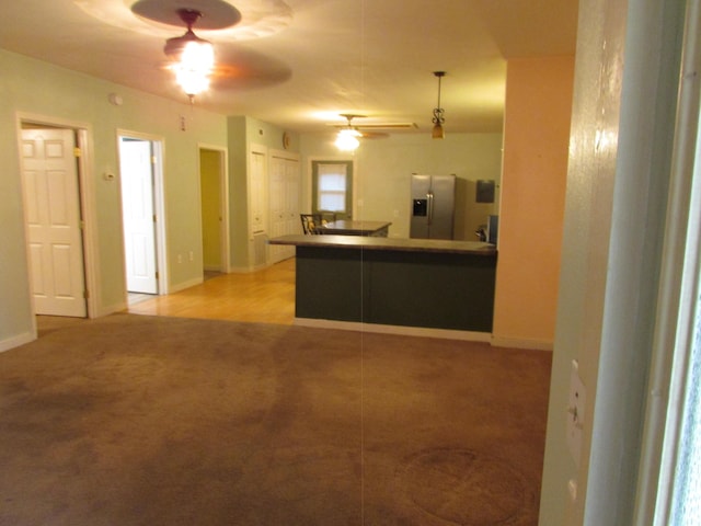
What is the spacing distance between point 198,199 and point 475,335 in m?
4.41

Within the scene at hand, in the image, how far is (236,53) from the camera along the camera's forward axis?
388 cm

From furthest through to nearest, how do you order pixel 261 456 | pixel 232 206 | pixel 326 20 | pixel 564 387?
pixel 232 206 > pixel 326 20 > pixel 261 456 > pixel 564 387

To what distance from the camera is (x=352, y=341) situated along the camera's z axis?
14.9ft

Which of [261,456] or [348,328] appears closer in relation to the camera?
[261,456]

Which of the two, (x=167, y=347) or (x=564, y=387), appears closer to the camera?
(x=564, y=387)

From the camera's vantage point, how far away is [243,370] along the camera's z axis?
3.74 metres

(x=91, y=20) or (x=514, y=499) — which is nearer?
(x=514, y=499)

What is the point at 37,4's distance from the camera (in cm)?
297

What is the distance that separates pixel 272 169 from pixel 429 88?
159 inches

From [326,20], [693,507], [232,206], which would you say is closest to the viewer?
[693,507]

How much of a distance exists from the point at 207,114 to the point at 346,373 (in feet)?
15.9

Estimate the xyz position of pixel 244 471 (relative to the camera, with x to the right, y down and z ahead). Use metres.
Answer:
(-0.53, 1.05, 2.40)

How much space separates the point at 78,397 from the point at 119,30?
257cm

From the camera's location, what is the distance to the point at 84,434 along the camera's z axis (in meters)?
2.74

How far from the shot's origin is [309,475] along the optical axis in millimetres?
2385

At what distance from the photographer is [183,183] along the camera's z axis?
6.54 meters

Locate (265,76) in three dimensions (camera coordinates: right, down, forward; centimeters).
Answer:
(-84, -184, 471)

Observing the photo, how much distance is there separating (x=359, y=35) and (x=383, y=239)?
219 cm

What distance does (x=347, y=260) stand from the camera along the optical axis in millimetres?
4887

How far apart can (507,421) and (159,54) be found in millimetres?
3928

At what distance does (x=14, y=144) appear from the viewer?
162 inches

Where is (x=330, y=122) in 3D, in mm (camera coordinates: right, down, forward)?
(-336, -2334, 7914)
